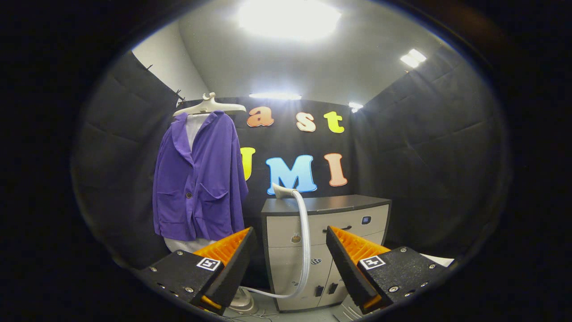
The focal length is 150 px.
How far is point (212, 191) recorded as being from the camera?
17.17 inches

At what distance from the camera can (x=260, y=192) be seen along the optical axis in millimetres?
1002

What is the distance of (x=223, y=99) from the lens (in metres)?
1.19

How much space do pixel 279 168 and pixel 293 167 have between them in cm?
10.1

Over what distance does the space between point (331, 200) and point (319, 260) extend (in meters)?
0.31

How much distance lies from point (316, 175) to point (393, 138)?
634mm

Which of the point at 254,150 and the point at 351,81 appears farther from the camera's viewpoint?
the point at 351,81

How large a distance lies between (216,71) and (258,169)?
2827 mm

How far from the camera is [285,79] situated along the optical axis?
257.9 cm

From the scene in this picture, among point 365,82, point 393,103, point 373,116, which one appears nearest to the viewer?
point 393,103

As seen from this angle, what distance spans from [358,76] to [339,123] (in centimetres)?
214.9

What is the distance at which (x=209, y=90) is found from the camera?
107.75 inches

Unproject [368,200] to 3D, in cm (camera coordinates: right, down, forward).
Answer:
(33.4, 16.3, 54.9)

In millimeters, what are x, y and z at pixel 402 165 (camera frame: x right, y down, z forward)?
(696, -11, 712)

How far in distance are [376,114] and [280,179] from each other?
941 millimetres

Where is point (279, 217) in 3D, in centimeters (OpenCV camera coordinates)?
(-3.4, 18.5, 44.5)

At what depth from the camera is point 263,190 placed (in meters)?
1.01

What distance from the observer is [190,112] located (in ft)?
1.73

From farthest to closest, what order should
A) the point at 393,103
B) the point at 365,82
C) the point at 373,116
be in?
the point at 365,82
the point at 373,116
the point at 393,103

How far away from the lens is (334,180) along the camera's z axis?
41.45 inches

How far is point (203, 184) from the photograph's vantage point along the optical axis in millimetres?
430

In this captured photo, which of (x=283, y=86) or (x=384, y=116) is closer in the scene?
(x=384, y=116)

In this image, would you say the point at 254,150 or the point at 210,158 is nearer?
the point at 210,158
